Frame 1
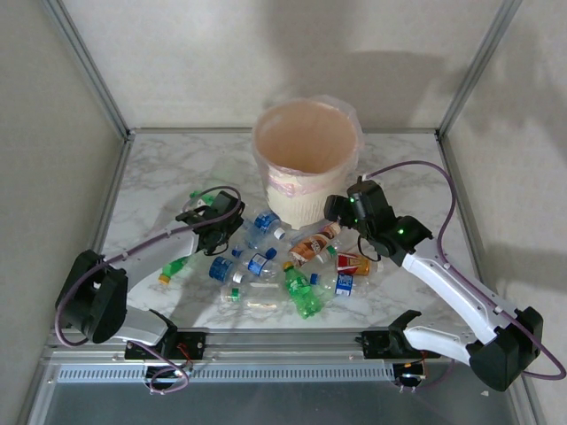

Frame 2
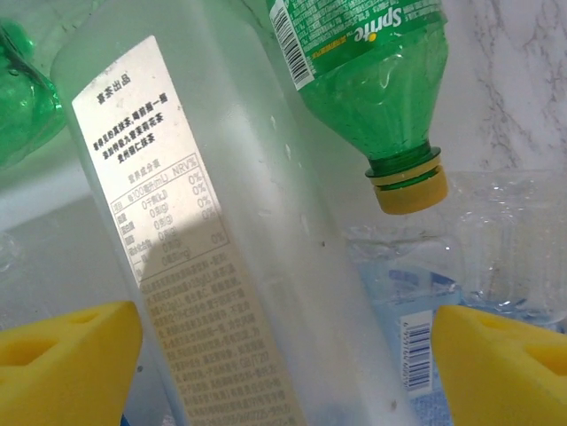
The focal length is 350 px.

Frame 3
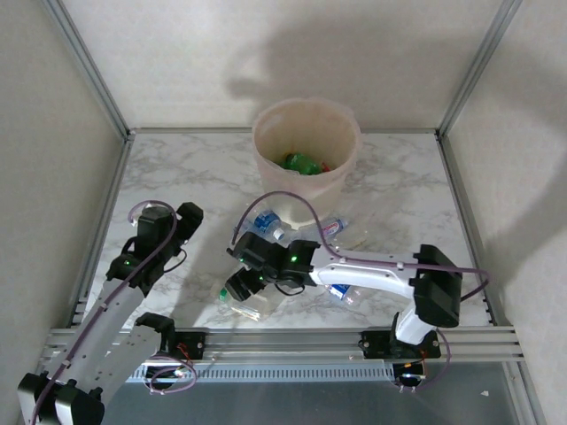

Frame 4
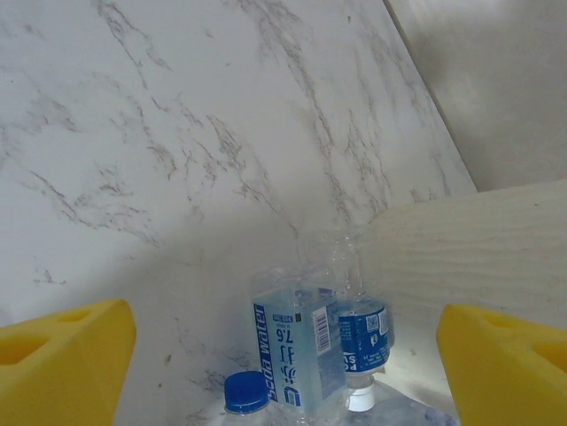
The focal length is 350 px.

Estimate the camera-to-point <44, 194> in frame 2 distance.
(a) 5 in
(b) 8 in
a

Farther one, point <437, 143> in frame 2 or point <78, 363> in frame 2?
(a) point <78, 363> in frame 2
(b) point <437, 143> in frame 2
b

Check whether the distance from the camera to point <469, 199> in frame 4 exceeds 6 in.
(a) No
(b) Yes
b

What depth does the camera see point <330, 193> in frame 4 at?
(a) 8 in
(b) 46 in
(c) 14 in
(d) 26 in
c

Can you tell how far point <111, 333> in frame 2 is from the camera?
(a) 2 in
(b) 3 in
b

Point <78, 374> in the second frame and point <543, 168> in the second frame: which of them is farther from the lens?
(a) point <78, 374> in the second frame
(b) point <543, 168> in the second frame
b

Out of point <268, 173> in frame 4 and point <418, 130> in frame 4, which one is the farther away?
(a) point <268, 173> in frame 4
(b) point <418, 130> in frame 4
b

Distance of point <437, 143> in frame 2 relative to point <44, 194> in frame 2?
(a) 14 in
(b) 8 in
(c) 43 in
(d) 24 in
b

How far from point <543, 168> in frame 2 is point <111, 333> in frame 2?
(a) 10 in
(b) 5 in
a

